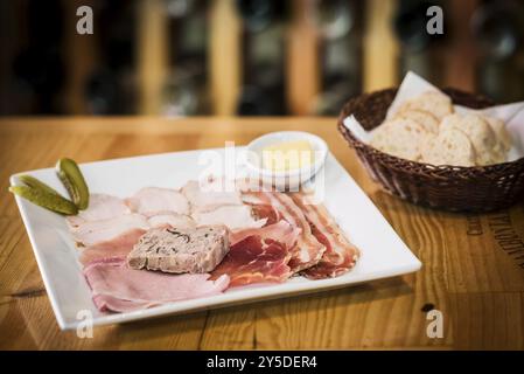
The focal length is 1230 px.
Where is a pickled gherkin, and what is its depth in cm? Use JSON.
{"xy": [46, 199], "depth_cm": 100.7}
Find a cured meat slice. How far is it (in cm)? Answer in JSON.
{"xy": [145, 286], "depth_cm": 89.2}
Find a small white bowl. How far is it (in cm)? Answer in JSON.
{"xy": [291, 174], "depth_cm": 103.2}
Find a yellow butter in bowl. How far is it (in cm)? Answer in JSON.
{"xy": [287, 156], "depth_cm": 105.6}
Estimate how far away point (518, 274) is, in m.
0.94
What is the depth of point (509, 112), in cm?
109.5
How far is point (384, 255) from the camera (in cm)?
93.2
